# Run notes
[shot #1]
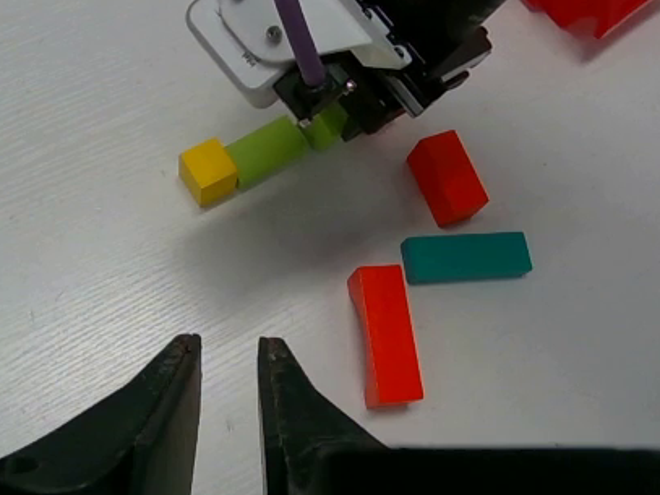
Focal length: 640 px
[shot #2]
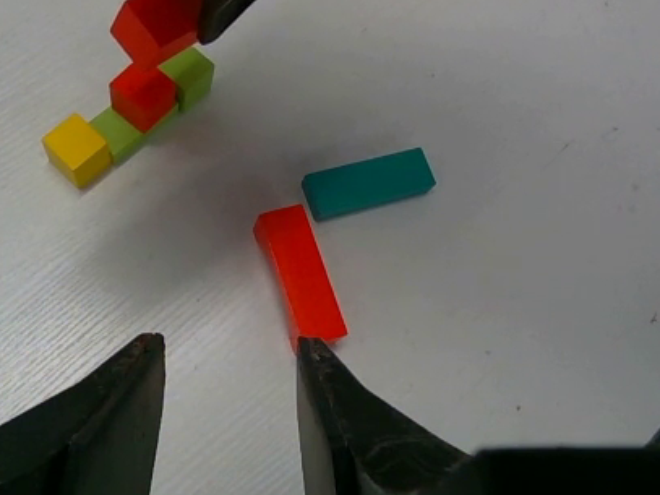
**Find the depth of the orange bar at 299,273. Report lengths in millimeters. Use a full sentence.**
The z-distance from the camera to the orange bar at 299,273 is 335 mm.

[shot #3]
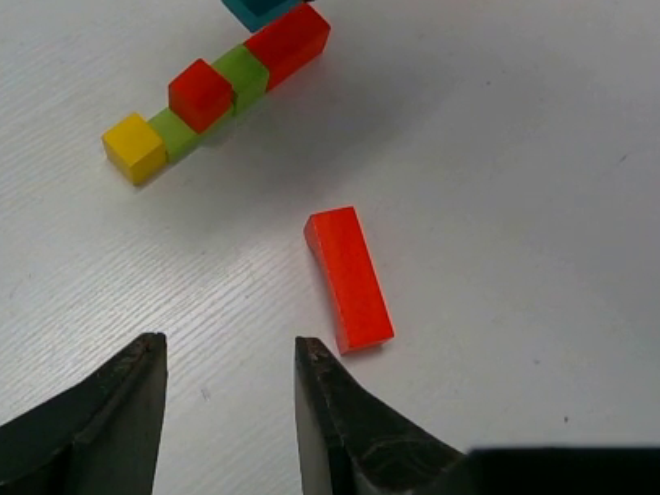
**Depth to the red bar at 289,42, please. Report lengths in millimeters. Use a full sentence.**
From the lens, the red bar at 289,42 is about 378 mm away.

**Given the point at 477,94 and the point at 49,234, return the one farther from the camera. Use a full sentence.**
In terms of distance to the camera, between the point at 477,94 and the point at 49,234 the larger belongs to the point at 477,94.

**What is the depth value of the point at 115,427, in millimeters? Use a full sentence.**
In camera coordinates, the point at 115,427 has a depth of 95 mm.

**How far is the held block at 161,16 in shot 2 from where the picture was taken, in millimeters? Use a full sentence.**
The held block at 161,16 in shot 2 appears at a camera distance of 271 mm.

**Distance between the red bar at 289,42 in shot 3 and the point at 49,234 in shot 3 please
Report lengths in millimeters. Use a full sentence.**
From the red bar at 289,42 in shot 3 to the point at 49,234 in shot 3 it is 177 mm.

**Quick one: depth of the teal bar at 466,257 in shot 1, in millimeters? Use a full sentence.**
The distance from the camera to the teal bar at 466,257 in shot 1 is 390 mm.

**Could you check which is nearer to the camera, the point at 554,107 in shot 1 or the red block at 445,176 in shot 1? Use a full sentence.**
Of the red block at 445,176 in shot 1 and the point at 554,107 in shot 1, the one nearer the lens is the red block at 445,176 in shot 1.

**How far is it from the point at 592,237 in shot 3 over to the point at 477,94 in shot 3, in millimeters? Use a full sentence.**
The point at 592,237 in shot 3 and the point at 477,94 in shot 3 are 114 mm apart.

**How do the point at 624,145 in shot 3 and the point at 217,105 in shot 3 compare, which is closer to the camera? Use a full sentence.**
Looking at the point at 624,145 in shot 3 and the point at 217,105 in shot 3, the camera sits closer to the point at 217,105 in shot 3.

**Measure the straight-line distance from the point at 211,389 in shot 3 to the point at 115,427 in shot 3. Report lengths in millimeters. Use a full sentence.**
The vector from the point at 211,389 in shot 3 to the point at 115,427 in shot 3 has a length of 243 mm.

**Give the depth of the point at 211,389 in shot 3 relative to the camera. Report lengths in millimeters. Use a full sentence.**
The distance from the camera to the point at 211,389 in shot 3 is 331 mm.

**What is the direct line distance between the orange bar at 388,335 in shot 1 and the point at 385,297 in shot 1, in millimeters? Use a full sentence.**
Measured in 3D, the distance from the orange bar at 388,335 in shot 1 to the point at 385,297 in shot 1 is 21 mm.

